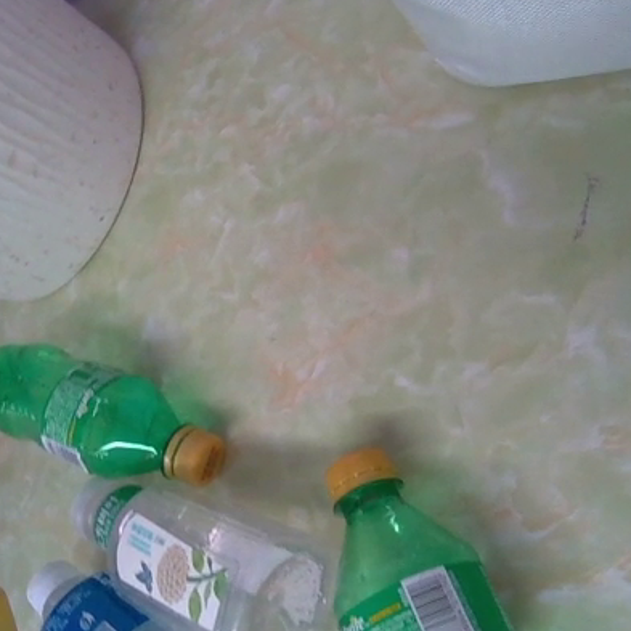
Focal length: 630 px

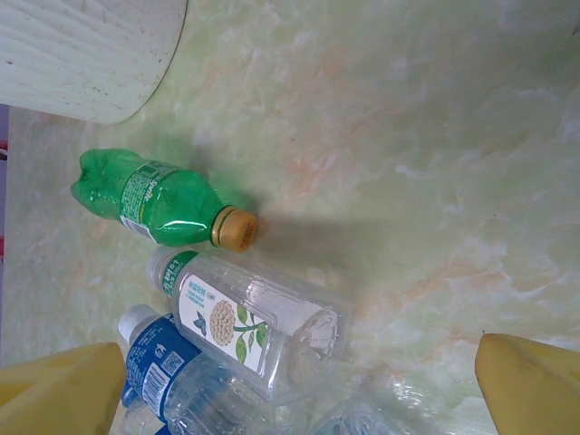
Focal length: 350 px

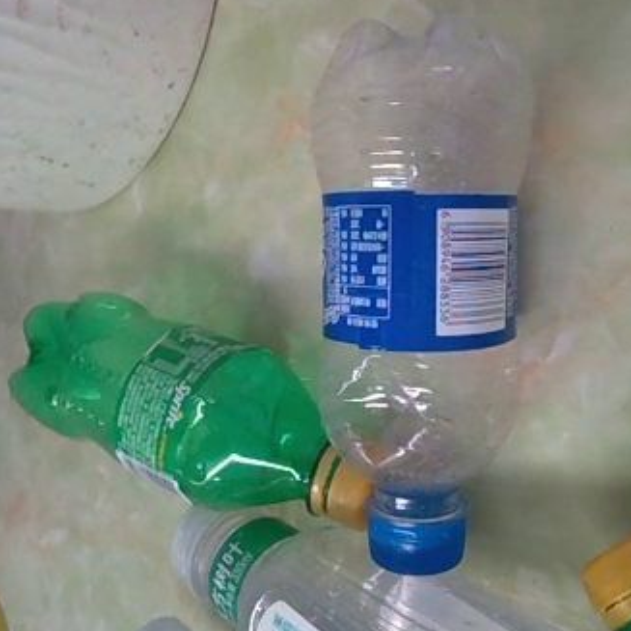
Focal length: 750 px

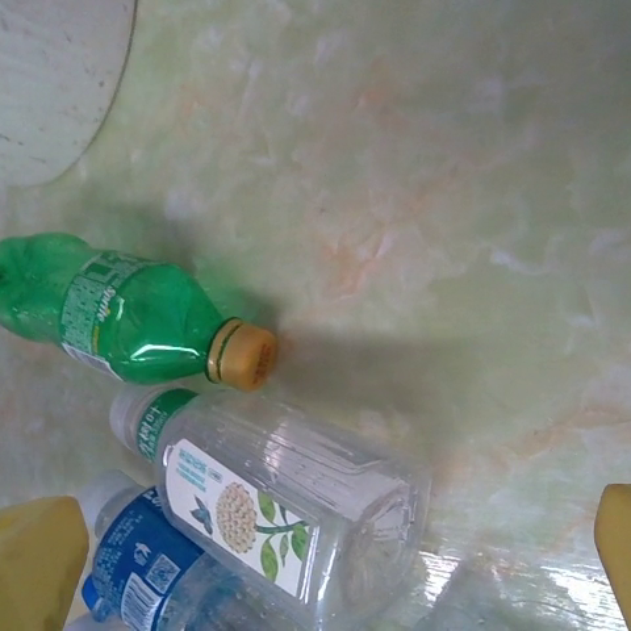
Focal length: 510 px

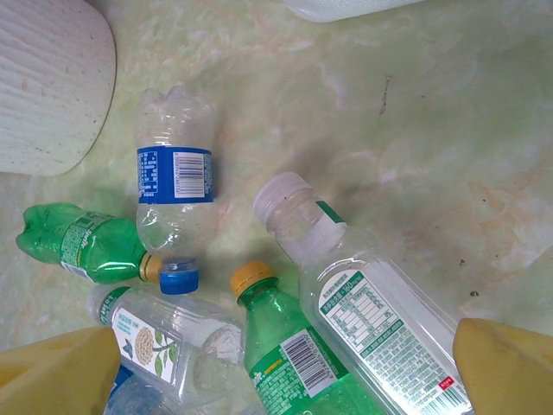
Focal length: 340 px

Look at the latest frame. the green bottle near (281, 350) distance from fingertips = 10.0 cm
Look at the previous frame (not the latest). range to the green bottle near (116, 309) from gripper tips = 17.3 cm
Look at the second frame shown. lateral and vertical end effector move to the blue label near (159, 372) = Left: 8.7 cm and down: 11.1 cm
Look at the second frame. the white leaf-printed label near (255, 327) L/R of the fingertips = Left
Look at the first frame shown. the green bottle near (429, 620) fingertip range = 13.6 cm
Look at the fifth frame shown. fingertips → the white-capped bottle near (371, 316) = 7.8 cm
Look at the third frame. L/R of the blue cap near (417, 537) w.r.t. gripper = Right
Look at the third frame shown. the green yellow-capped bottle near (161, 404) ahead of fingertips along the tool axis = 15.5 cm
